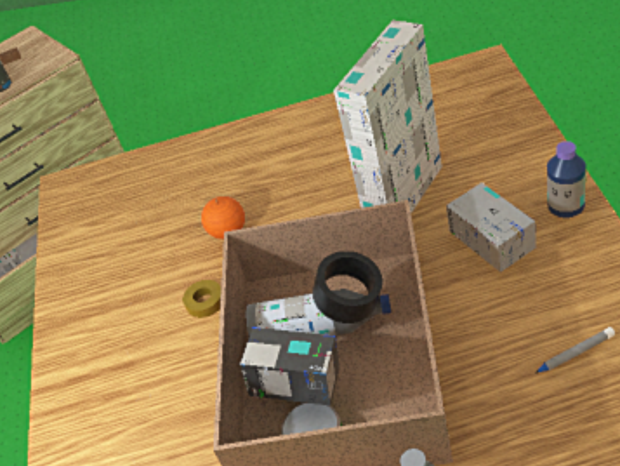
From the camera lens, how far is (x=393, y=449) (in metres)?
1.144

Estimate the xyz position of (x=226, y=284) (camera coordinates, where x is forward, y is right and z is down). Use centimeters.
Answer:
(133.8, -12.6, 7.8)

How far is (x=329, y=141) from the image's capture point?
1711 millimetres

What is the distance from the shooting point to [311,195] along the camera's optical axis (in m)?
1.612

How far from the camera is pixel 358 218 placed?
1392mm

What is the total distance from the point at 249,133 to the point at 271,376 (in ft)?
2.298

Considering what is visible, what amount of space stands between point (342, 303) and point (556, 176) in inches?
16.38

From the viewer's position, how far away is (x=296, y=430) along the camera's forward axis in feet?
4.000

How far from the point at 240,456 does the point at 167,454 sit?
0.614 ft

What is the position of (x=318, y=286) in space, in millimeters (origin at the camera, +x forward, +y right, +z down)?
(1283, 13, 78)

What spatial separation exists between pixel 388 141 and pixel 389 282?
9.01 inches

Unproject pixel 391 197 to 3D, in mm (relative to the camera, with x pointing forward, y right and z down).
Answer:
(1441, 136, -59)

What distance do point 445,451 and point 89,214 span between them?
2.889 ft

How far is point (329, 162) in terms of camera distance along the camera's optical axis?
166.7 centimetres

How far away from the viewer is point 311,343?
4.008 ft

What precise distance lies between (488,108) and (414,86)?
1.067 feet

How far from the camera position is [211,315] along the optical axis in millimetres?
1456

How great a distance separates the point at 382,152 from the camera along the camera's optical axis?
4.505ft
